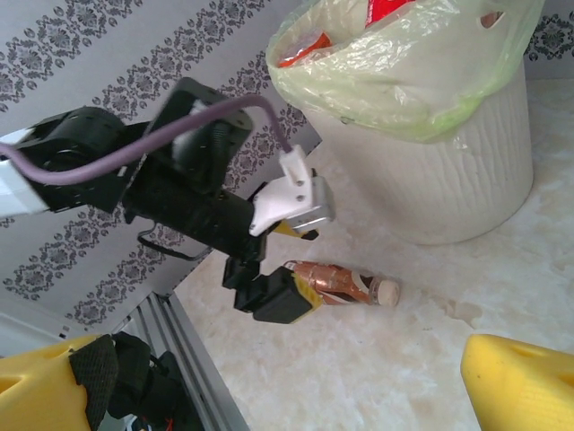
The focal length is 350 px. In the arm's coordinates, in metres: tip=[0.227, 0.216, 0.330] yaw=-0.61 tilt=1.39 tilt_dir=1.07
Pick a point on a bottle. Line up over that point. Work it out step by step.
Bottle: at (339, 286)
Where the gripper would land: below the image
Gap right in the image: about -0.083 m
Gap up in the image: about 0.260 m
Image right, in the arm's axes = (cos(yaw), sin(yaw)) = (cos(-0.61), sin(-0.61)) = (0.820, -0.573)
Image up, in the arm's axes = (-sin(yaw), cos(yaw)) = (0.573, 0.820)
Move = gap right * image right + gap up * image up = -0.083 * (0.820, -0.573) + 0.260 * (0.573, 0.820) = (0.081, 0.261) m
New position = tip + move = (0.227, 0.216) + (0.081, 0.261) = (0.308, 0.477) m
Length of the move = sqrt(0.081^2 + 0.261^2) = 0.273 m
Lined up before moving (within 0.02 m)? 0.273 >= 0.02, so no
